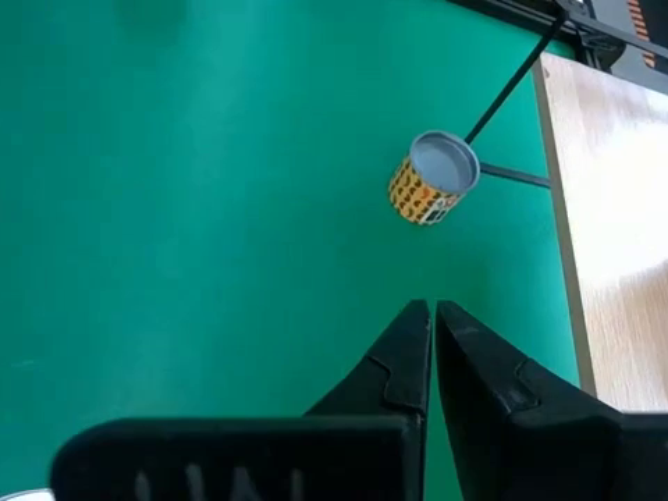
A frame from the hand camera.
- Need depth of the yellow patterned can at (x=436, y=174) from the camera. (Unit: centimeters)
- 38 centimeters
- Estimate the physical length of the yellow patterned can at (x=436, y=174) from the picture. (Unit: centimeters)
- 8 centimeters
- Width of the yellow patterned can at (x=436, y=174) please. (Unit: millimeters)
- 56 millimeters
